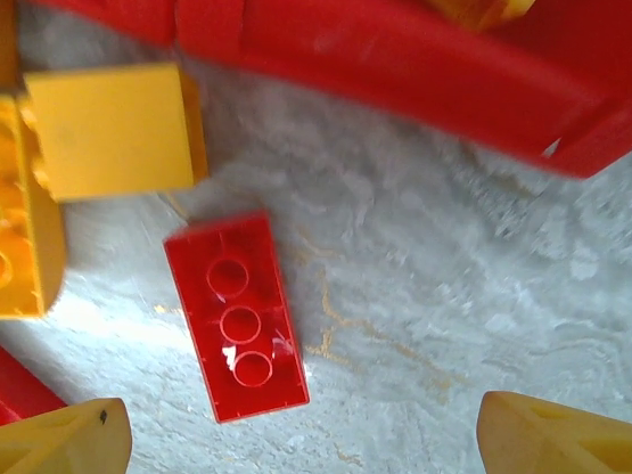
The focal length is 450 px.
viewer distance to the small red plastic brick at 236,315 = 140mm
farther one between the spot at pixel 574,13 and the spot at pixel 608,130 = the spot at pixel 574,13
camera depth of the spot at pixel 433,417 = 179mm
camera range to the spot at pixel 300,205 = 155mm
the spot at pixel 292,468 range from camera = 177mm
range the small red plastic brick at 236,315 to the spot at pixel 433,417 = 95mm
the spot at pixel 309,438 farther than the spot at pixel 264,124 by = 26mm
